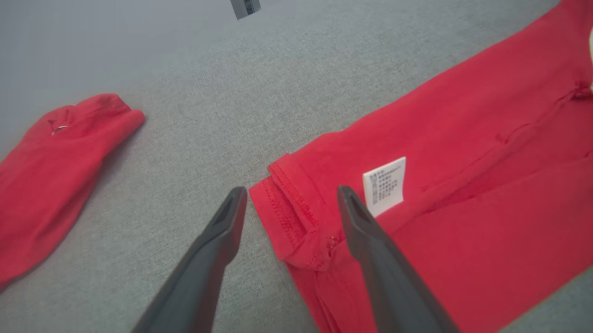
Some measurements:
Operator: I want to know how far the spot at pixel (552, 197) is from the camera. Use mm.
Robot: Around 140 millimeters.
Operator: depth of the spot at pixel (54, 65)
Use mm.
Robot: Its depth is about 481 millimeters.
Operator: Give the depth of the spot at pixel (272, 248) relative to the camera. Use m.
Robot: I'd estimate 0.155 meters.
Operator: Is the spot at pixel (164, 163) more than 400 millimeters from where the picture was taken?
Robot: Nope.
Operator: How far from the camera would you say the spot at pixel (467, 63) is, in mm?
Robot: The spot at pixel (467, 63) sits about 187 millimeters away.
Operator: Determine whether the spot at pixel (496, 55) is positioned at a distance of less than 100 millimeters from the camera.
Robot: Nope.
